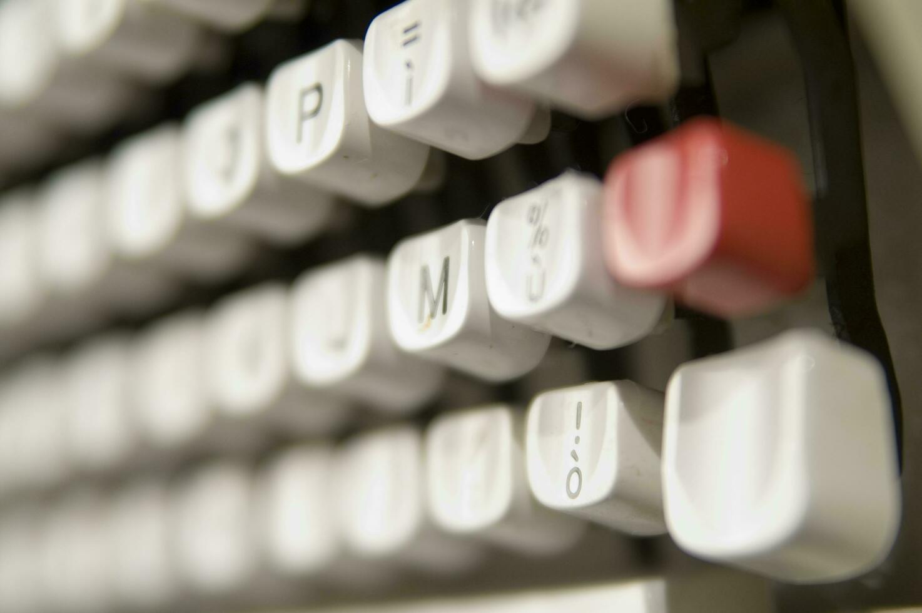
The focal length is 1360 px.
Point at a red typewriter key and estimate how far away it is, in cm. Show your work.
Position in the image: (709, 219)
Endpoints: (606, 186), (812, 253)
Span in the image = sqrt((812 - 606)**2 + (253 - 186)**2) = 217 px
True span ~ 1.6 cm
Depth = focal length * true span / span in the image = 1360 * 1.6 / 217 = 10.0 cm
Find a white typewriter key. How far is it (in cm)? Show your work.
Position in the image: (783, 459)
Endpoints: (715, 356), (857, 573)
Span in the image = sqrt((857 - 715)**2 + (573 - 356)**2) = 259 px
True span ~ 1.9 cm
Depth = focal length * true span / span in the image = 1360 * 1.9 / 259 = 10.0 cm
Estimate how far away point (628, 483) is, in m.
0.119
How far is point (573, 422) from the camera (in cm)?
12.5
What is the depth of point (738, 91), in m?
0.149
